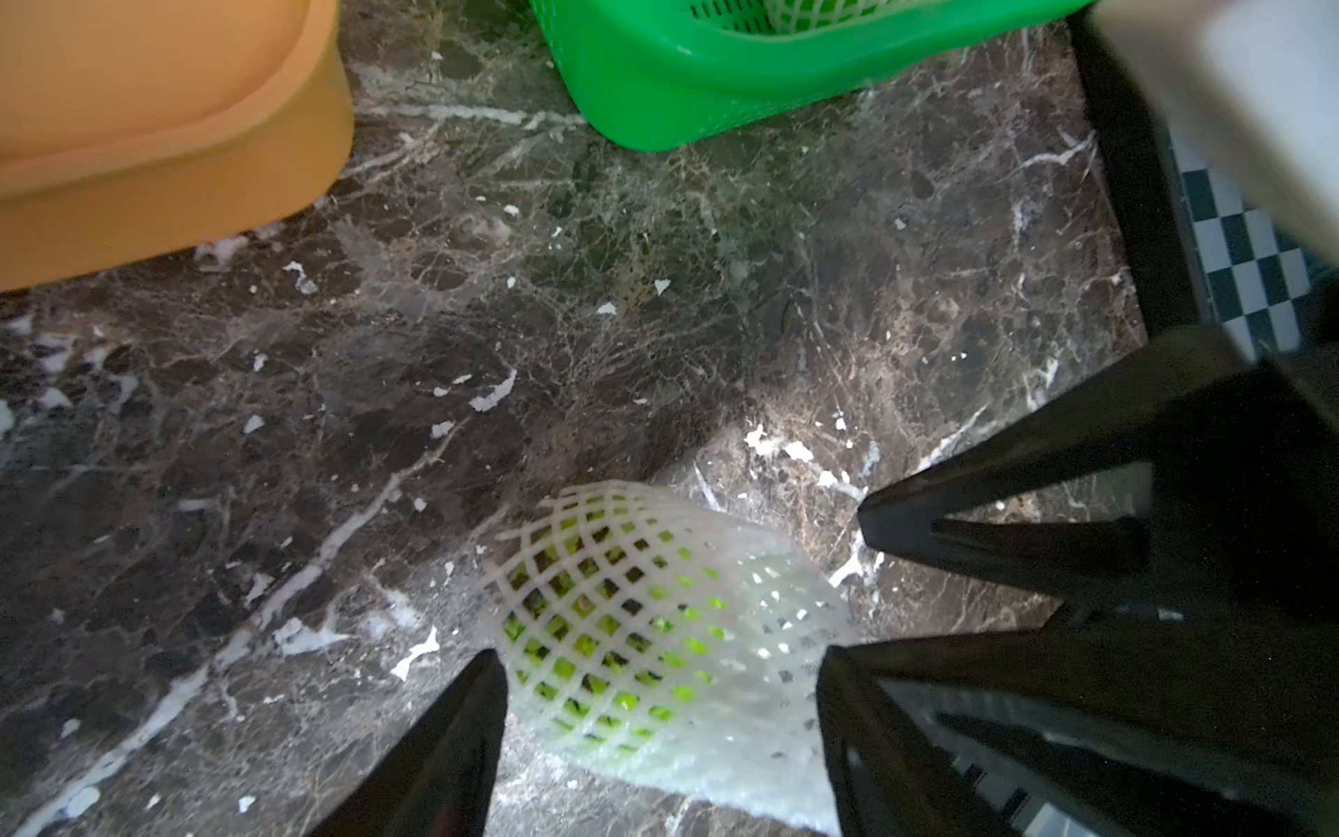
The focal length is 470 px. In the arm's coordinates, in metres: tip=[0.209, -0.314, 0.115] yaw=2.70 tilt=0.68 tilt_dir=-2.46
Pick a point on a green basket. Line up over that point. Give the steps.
Green basket: pixel (671, 71)
Going straight down, the gripper lands at: (575, 575)
Offset right in the picture ≈ 0.007 m
Offset up in the picture ≈ 0.134 m
Picture right, in the arm's axes = (cos(yaw), sin(yaw)) = (cos(2.70), sin(2.70)) = (-0.904, 0.427)
Picture up, in the arm's axes = (-sin(yaw), cos(yaw)) = (-0.427, -0.904)
Move = offset right × picture right + offset up × picture up = 0.007 × (-0.904, 0.427) + 0.134 × (-0.427, -0.904) = (-0.064, -0.118) m
New position = tip + move = (0.209, -0.314) + (-0.064, -0.118) = (0.145, -0.432) m
Length of the move = √((-0.064)² + (-0.118)²) = 0.134 m
Lined up before the move (within 0.02 m)? 0.134 ≥ 0.02, so no
